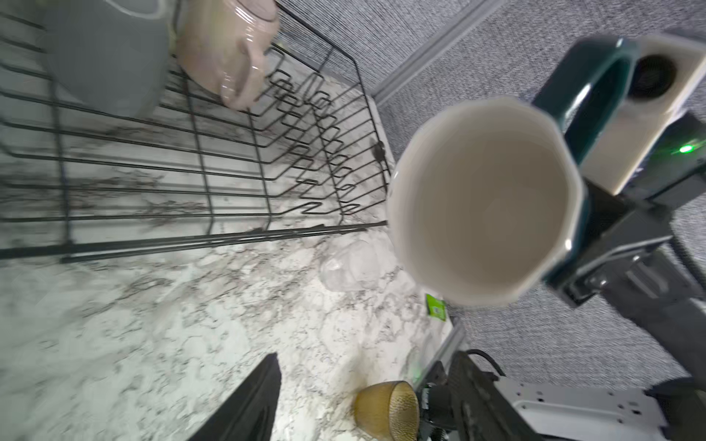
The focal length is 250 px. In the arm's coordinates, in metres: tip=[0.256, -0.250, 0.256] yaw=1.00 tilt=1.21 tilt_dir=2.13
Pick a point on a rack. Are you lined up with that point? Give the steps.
Rack: pixel (202, 175)
Spot straight below the gripper: (169, 375)
Offset right in the picture ≈ -0.036 m (measured in the arm's xy plane; from this camera angle, the point appears right of the landing spot)
Offset up in the picture ≈ 0.203 m
Picture right, in the arm's axes = (cos(yaw), sin(yaw)) = (cos(1.00), sin(1.00)) = (0.540, 0.841)
Picture up, in the arm's axes = (-sin(yaw), cos(yaw)) = (-0.841, 0.540)
Move = offset right * picture right + offset up * picture up = -0.036 * (0.540, 0.841) + 0.203 * (-0.841, 0.540) = (-0.190, 0.079) m
Goal = tip + move = (0.256, -0.250) + (-0.190, 0.079) = (0.066, -0.171) m
Distance to move = sqrt((-0.190)^2 + 0.079^2) = 0.206 m
Lined up (within 0.02 m)? 0.206 >= 0.02, so no
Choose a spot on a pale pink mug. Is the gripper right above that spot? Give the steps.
Pale pink mug: pixel (229, 32)
Spot straight below the gripper: (169, 375)
Offset right in the picture ≈ -0.078 m (measured in the arm's xy plane; from this camera angle, the point appears right of the landing spot)
Offset up in the picture ≈ 0.301 m
Picture right, in the arm's axes = (cos(yaw), sin(yaw)) = (cos(1.00), sin(1.00)) = (0.540, 0.841)
Picture up, in the arm's axes = (-sin(yaw), cos(yaw)) = (-0.841, 0.540)
Move = offset right * picture right + offset up * picture up = -0.078 * (0.540, 0.841) + 0.301 * (-0.841, 0.540) = (-0.295, 0.097) m
Goal = tip + move = (0.256, -0.250) + (-0.295, 0.097) = (-0.039, -0.153) m
Distance to move = sqrt((-0.295)^2 + 0.097^2) = 0.311 m
Lined up (within 0.02 m)? 0.311 >= 0.02, so no
